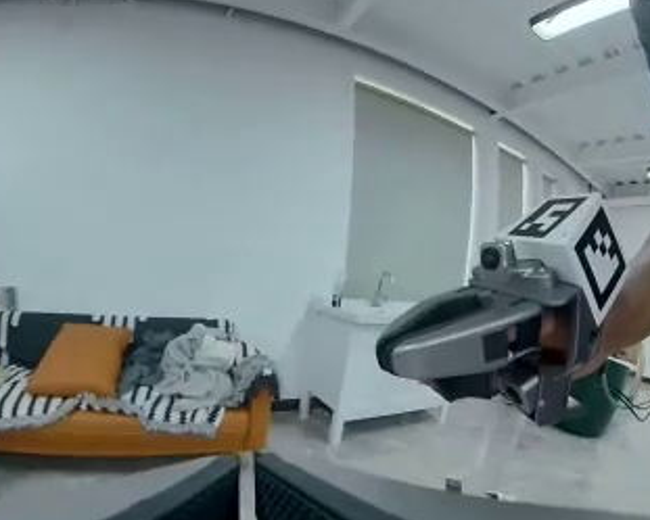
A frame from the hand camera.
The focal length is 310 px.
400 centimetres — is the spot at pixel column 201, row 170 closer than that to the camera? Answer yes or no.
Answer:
yes
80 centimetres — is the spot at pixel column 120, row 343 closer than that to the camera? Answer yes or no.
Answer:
no
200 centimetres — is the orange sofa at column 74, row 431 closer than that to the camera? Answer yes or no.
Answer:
yes
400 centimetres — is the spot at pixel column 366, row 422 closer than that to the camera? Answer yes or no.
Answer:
yes
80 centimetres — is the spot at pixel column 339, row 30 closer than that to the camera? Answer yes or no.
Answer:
no
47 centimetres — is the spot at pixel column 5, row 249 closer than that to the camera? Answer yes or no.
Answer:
no
